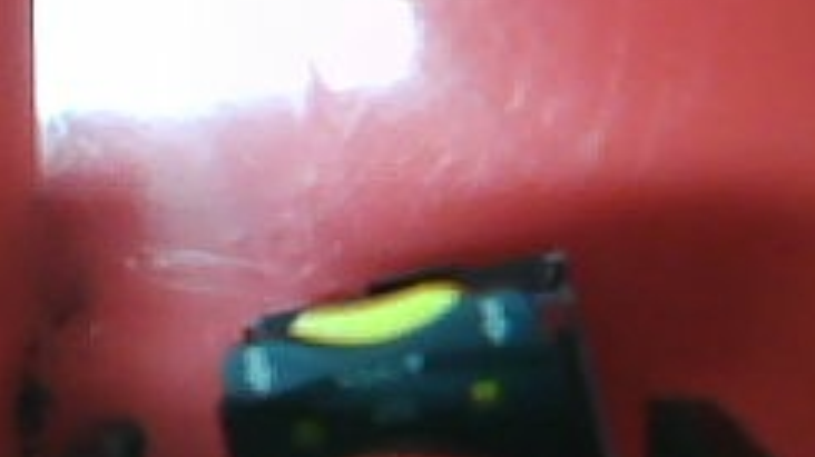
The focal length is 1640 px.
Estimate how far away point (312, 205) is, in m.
0.168
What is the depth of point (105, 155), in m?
0.169
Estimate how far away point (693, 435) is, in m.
0.106
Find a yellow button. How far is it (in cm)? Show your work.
Location: (379, 318)
Edge pixels: (297, 338), (462, 298)
Size in the image = √((462 − 297)² + (338 − 298)²) = 170 px
Actual size ≈ 1.3 cm
Distance = focal length × actual size ÷ size in the image = 1640 × 1.3 ÷ 170 = 12.5 cm
